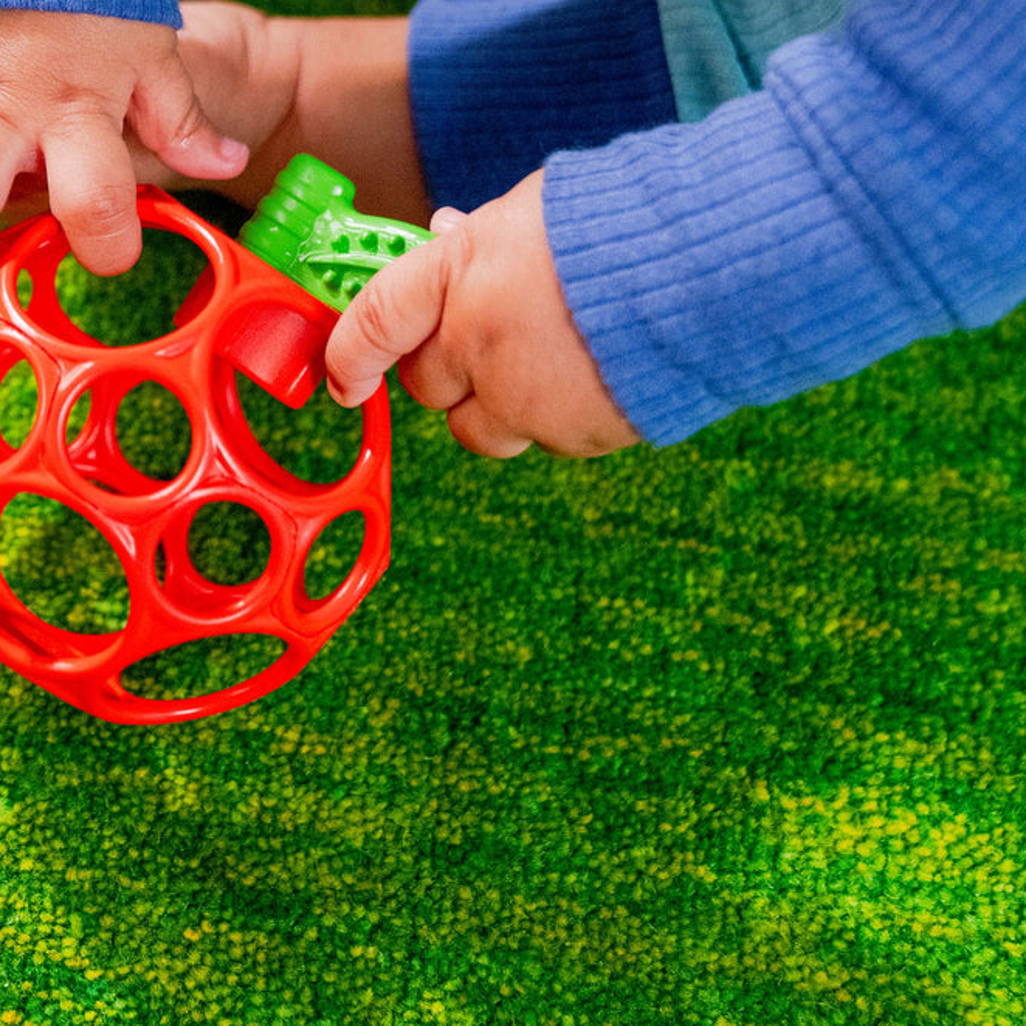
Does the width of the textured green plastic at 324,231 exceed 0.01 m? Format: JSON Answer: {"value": true}
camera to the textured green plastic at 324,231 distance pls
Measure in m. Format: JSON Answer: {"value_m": 0.452}
